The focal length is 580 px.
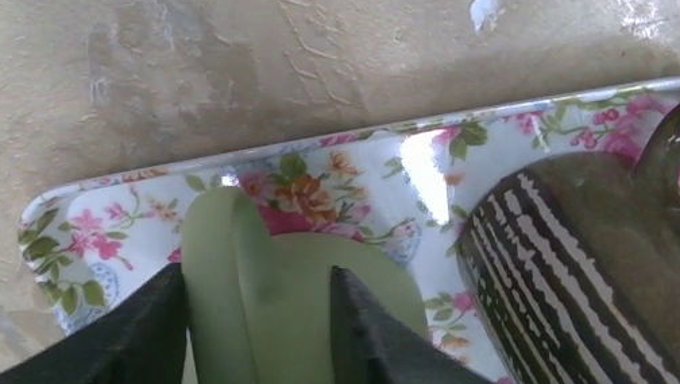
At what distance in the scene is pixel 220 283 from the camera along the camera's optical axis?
0.125m

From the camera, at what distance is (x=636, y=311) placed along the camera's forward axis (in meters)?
0.129

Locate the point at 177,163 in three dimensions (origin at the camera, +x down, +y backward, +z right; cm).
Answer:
(-0.8, -16.1, -4.6)

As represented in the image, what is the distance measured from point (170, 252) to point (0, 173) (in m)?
0.061

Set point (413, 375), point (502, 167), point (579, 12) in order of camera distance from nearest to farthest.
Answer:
point (413, 375), point (579, 12), point (502, 167)

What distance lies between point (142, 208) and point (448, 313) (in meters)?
0.111

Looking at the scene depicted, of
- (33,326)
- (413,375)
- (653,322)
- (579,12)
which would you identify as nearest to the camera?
(413,375)

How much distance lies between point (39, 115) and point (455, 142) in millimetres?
125

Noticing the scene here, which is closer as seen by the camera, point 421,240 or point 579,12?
point 579,12

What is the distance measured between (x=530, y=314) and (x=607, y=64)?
0.073 m

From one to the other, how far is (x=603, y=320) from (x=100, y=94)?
0.144m

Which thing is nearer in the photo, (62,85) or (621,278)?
(621,278)

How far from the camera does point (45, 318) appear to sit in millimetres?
212

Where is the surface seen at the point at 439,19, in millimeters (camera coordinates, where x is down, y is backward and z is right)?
(-46, -157, 26)

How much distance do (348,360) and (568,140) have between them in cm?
11.2

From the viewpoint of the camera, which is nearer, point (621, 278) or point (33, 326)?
point (621, 278)

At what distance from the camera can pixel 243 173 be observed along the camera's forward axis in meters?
0.177

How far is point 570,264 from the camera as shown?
144 mm

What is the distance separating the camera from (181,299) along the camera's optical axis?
12.2 cm

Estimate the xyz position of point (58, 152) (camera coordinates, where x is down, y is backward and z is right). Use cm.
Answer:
(-1.2, -17.5, -8.9)

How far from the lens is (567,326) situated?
13.6 cm

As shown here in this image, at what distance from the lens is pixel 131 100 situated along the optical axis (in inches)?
6.57

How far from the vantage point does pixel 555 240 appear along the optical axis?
0.152 metres
